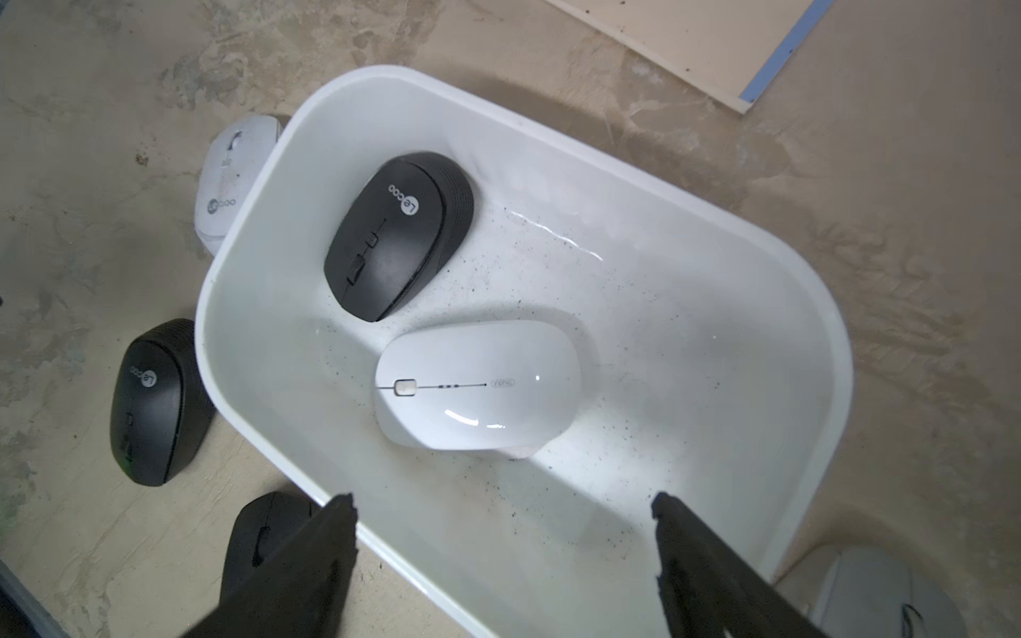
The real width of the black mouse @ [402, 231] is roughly 59 millimeters.
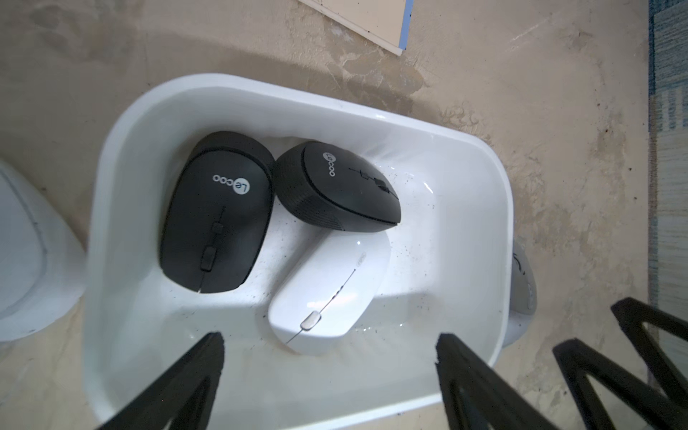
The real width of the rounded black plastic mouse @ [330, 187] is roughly 55 millimeters.
